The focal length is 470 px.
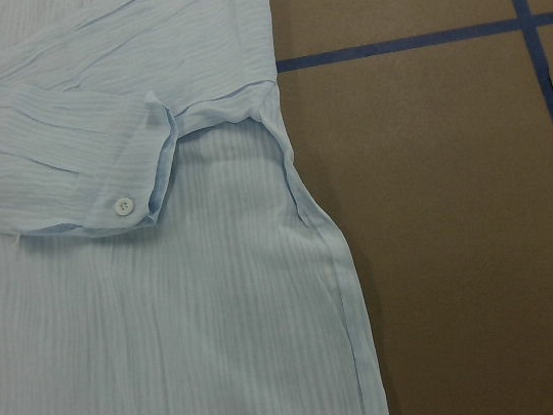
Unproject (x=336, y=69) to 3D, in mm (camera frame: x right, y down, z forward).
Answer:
(44, -100, 347)

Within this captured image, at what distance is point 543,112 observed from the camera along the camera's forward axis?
0.314 metres

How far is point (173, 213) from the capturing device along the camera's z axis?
0.321 metres

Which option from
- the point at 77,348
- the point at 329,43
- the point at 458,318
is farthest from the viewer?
the point at 329,43

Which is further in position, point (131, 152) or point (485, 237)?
point (131, 152)

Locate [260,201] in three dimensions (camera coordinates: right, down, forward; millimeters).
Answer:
(-11, -4, 315)

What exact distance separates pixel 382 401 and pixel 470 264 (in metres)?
0.097

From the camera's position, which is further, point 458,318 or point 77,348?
point 77,348

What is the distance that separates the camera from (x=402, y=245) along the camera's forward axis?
0.975 ft

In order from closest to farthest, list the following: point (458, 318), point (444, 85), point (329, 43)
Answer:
point (458, 318), point (444, 85), point (329, 43)

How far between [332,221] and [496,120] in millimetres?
130

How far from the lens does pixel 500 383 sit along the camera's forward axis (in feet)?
0.864

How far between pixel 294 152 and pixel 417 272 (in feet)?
0.376

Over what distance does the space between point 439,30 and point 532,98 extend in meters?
0.082

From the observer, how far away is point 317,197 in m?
0.316

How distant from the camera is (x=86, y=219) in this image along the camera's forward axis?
0.324 metres

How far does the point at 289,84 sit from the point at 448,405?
23.5 cm

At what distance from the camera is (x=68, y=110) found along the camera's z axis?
0.362 m

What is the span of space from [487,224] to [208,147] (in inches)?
7.53

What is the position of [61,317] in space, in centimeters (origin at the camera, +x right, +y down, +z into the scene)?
(-14.1, 7.2, 30.9)

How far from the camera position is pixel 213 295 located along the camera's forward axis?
11.81 inches

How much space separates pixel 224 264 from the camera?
30.5 centimetres

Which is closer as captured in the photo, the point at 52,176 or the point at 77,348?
the point at 77,348
